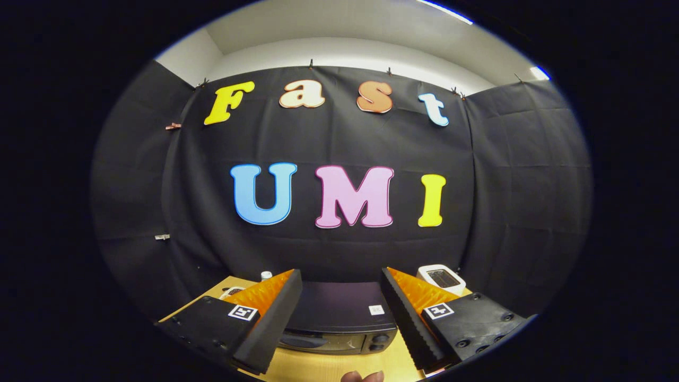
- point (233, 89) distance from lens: 67 cm
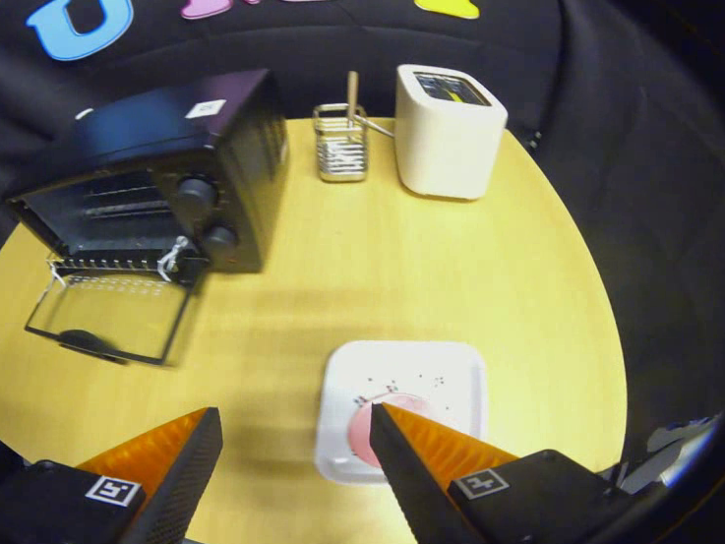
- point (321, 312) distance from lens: 33 cm
